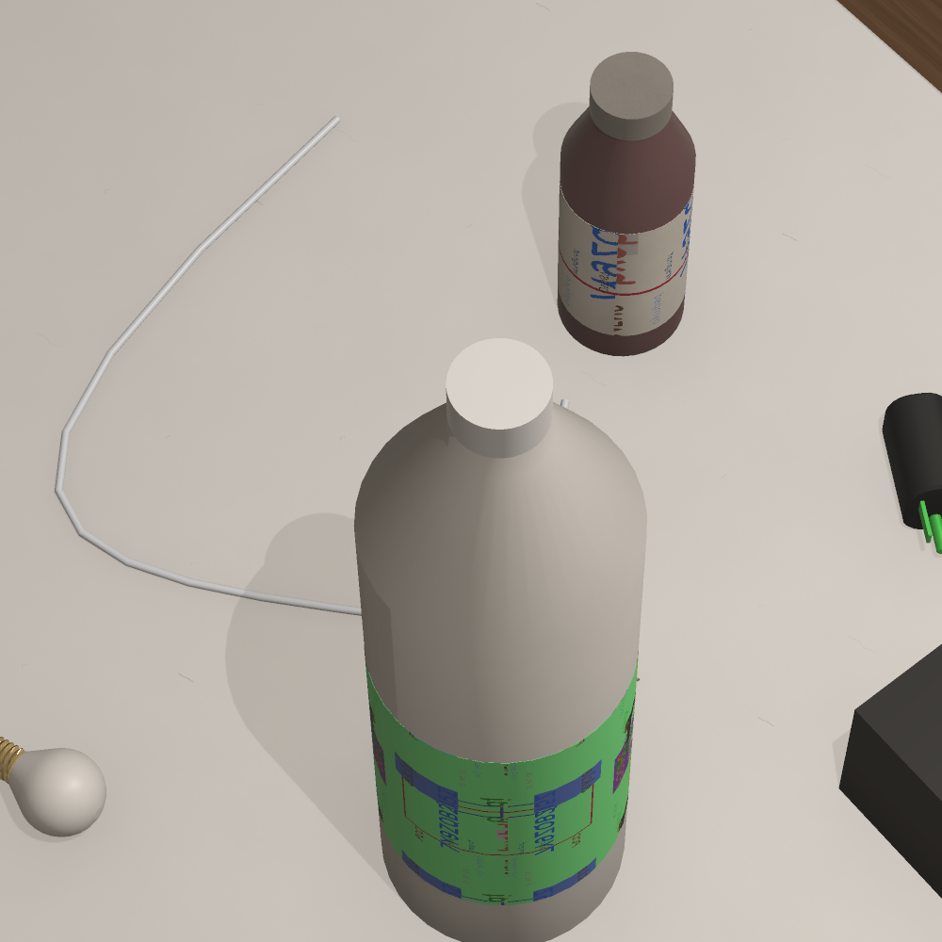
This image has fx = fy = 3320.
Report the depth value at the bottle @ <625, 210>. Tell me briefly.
1.21 m, roughly.
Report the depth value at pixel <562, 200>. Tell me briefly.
1.24 m, roughly.
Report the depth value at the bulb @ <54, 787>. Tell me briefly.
1.17 m, roughly.
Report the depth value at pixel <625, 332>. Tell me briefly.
1.28 m, roughly.
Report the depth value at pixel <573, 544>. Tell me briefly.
0.96 m, roughly.
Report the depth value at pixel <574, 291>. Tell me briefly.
1.27 m, roughly.
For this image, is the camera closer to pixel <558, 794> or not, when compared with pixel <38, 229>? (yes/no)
Yes.
